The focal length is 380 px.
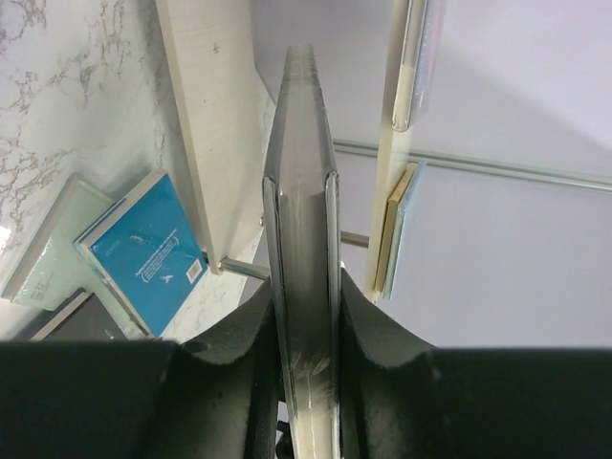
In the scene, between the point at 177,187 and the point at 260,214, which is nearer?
the point at 177,187

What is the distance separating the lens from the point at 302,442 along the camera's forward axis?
0.13 meters

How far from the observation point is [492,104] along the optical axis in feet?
2.40

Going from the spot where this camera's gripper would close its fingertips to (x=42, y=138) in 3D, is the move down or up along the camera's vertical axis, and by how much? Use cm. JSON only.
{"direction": "up", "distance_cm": 11.9}

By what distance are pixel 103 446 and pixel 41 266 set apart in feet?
1.54

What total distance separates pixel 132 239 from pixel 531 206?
2.821ft

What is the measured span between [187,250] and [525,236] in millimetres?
747

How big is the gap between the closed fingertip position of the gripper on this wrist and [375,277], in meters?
0.41

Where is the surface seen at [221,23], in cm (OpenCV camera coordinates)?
(-13.2, -30.3, 54.2)

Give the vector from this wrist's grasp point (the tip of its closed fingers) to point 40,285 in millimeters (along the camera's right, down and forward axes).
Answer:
(-301, 43, 264)

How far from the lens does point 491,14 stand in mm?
550

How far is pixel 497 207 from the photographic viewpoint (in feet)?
2.96

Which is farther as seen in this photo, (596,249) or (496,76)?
(596,249)

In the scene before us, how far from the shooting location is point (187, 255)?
61.1 centimetres

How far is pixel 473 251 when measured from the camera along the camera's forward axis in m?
0.88

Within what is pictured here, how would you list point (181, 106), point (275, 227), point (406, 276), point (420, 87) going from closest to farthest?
point (275, 227)
point (420, 87)
point (181, 106)
point (406, 276)

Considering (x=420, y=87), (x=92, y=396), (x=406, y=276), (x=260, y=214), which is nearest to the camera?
(x=92, y=396)

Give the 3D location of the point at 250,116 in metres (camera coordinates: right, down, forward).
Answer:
(-0.111, -0.207, 0.673)

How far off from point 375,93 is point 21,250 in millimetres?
678

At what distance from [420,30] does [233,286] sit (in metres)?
0.68

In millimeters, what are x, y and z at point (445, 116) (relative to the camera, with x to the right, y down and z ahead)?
(290, -249, 808)

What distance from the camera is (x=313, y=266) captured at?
0.10 m

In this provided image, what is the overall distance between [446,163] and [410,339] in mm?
946

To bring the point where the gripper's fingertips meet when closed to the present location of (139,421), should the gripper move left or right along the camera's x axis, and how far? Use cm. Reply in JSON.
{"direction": "left", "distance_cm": 1.6}

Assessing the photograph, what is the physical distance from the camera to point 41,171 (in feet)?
1.33

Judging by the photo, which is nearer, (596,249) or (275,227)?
(275,227)

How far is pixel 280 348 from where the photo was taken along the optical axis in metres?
0.11
